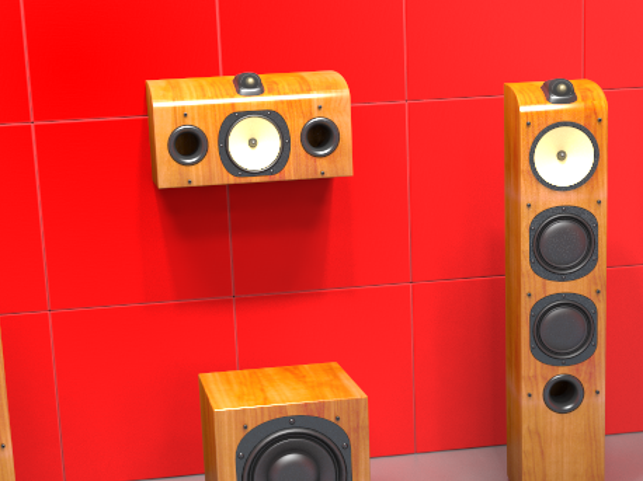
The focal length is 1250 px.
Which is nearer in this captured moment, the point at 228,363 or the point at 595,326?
the point at 595,326

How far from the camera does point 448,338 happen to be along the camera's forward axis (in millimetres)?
3533

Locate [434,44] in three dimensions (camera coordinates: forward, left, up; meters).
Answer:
(3.41, -0.30, 0.52)

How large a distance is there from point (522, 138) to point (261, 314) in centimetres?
90

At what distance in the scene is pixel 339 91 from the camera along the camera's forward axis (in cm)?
315

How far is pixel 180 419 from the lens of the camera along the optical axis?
134 inches

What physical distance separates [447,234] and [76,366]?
1.08m

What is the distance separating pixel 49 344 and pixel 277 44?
1004 millimetres

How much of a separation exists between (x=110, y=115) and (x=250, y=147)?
0.40 meters

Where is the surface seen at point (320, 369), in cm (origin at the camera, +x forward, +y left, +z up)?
(313, 0, -33)

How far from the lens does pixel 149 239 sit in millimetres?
3329

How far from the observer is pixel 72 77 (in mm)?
3236

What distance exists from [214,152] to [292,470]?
817 millimetres

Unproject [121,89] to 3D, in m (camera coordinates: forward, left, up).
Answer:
(3.26, 0.52, 0.39)

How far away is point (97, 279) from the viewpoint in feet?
10.9

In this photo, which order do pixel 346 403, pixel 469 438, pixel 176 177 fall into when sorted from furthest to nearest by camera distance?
pixel 469 438
pixel 176 177
pixel 346 403

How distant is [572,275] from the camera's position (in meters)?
3.01

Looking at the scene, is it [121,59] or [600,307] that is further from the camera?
[121,59]

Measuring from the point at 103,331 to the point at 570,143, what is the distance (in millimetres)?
1314

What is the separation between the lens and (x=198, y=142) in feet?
10.2

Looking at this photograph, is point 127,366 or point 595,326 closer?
point 595,326

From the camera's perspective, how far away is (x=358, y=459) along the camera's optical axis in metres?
2.88

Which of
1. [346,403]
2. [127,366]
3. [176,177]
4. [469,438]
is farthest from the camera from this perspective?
[469,438]
